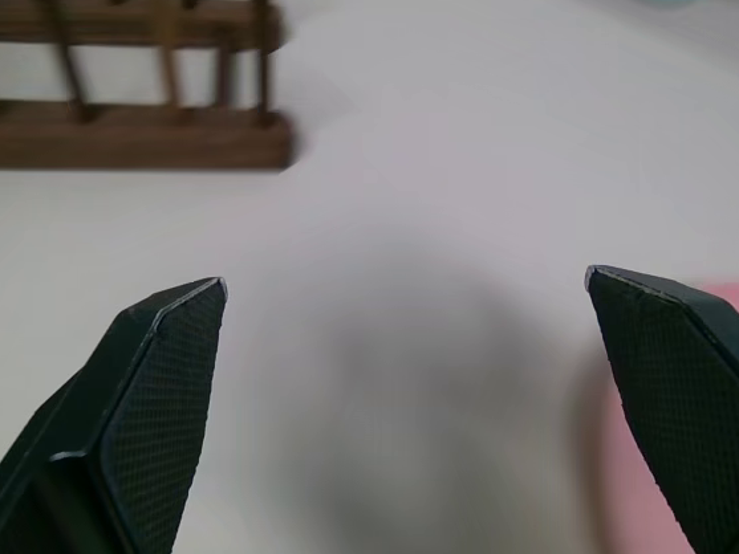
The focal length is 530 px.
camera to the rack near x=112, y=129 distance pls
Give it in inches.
8.5 inches
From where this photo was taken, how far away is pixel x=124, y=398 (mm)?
62 millimetres
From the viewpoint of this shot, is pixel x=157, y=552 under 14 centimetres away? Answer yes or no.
yes
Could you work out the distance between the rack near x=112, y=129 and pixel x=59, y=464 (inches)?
7.7 inches
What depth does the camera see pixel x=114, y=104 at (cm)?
22.4 centimetres
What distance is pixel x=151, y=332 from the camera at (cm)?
7.1 centimetres
